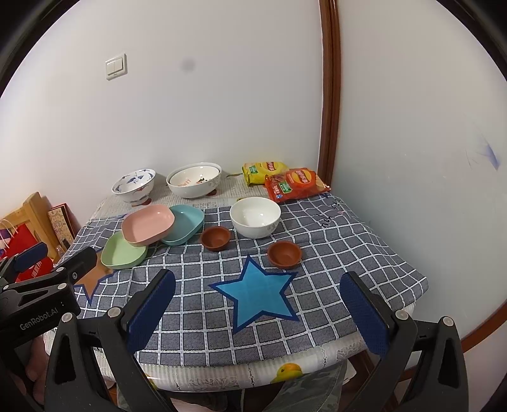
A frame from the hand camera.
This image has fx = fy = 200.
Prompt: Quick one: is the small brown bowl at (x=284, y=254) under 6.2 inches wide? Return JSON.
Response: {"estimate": true}

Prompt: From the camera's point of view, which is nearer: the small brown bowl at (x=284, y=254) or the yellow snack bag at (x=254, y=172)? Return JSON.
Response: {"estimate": "small brown bowl"}

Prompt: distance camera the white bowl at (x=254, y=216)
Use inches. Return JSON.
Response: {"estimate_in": 20.2}

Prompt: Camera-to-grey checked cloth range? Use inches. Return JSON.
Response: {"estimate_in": 11.0}

